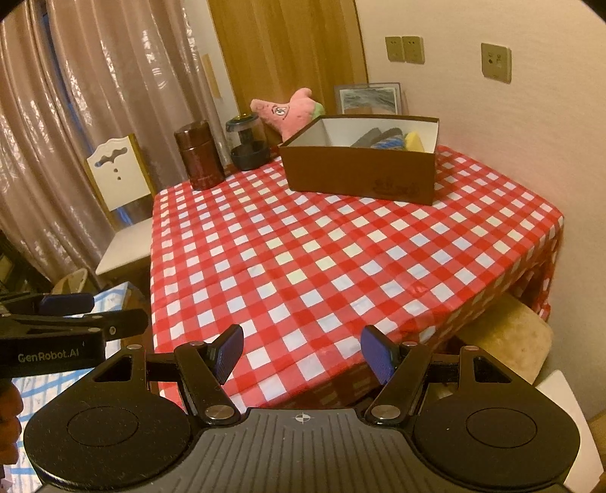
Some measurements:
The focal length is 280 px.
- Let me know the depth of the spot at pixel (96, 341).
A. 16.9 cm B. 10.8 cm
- B
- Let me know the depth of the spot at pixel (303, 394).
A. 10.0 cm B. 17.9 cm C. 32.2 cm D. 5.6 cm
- C
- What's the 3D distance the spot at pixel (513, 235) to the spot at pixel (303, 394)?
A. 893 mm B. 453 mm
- B
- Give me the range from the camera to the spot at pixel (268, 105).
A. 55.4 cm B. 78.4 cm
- B
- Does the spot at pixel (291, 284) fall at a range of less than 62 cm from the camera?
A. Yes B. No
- A
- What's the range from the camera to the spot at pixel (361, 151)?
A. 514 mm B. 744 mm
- A
